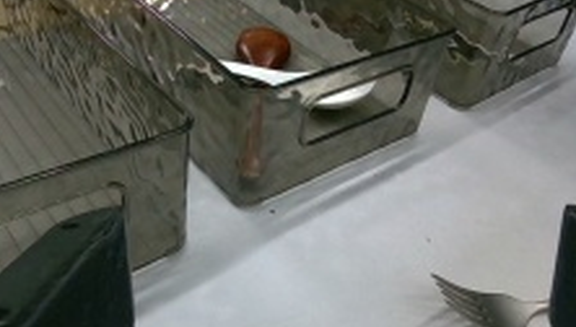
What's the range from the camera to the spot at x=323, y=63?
Its depth is about 0.43 m.

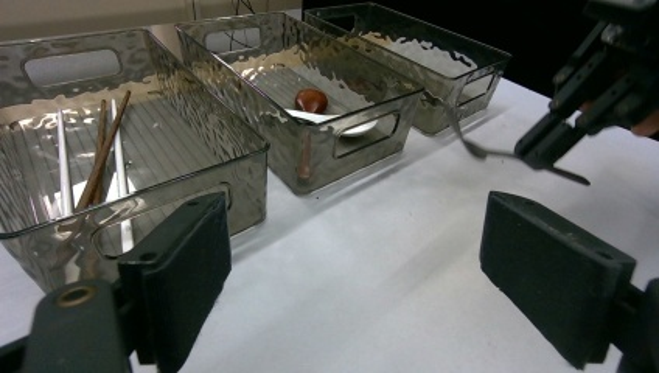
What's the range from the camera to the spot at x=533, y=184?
Its depth is about 0.37 m.

